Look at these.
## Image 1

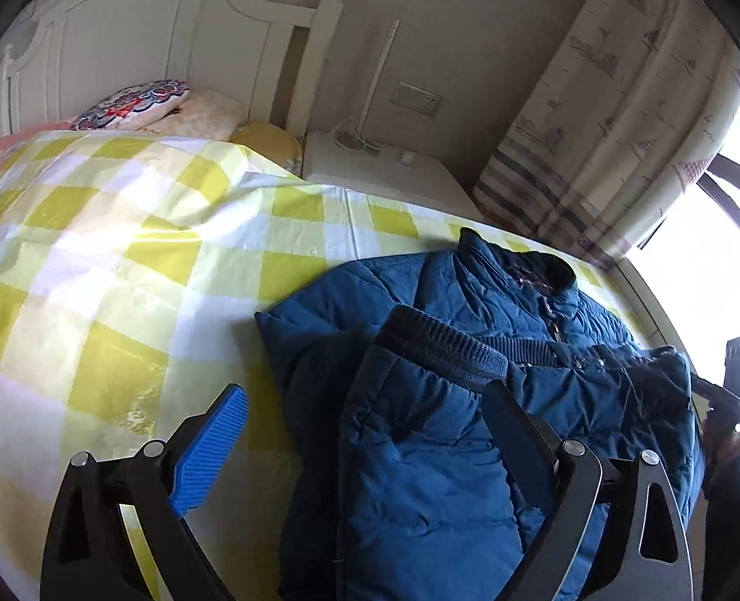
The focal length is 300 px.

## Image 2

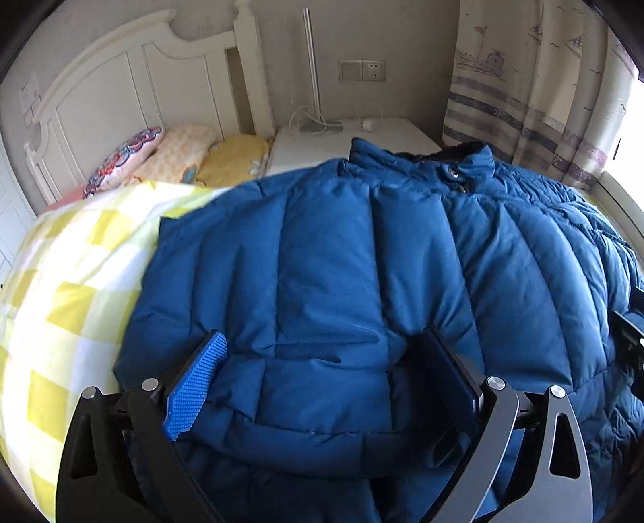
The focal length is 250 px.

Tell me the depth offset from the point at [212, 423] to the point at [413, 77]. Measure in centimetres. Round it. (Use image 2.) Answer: 62 centimeters.
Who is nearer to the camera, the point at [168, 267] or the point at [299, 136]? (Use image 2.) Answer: The point at [168, 267].
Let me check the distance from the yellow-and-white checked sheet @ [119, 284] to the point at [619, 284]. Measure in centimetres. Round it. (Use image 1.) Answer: 88 centimeters.
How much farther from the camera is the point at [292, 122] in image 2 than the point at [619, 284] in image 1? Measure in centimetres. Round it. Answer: 26 centimeters.
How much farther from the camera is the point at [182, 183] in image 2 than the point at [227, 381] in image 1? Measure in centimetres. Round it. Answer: 43 centimeters.
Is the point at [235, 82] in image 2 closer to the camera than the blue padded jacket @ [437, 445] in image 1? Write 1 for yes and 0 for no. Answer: 0
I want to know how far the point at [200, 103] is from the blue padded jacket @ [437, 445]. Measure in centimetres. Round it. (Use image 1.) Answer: 93 centimeters.
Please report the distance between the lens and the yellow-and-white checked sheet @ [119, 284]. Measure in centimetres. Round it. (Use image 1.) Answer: 15 centimeters.
